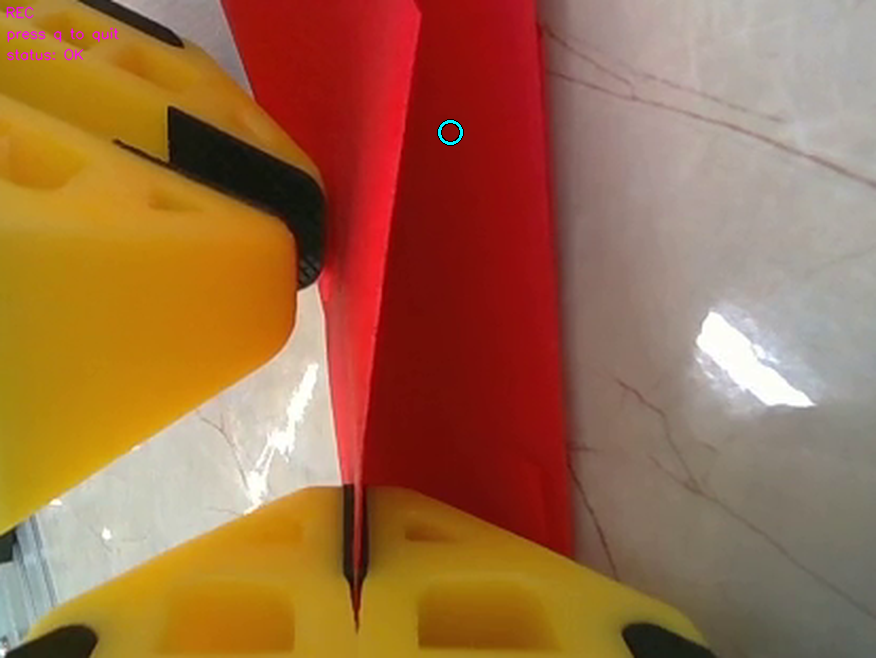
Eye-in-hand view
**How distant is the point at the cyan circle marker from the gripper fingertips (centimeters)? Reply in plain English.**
About 4.6 centimetres straight-line.

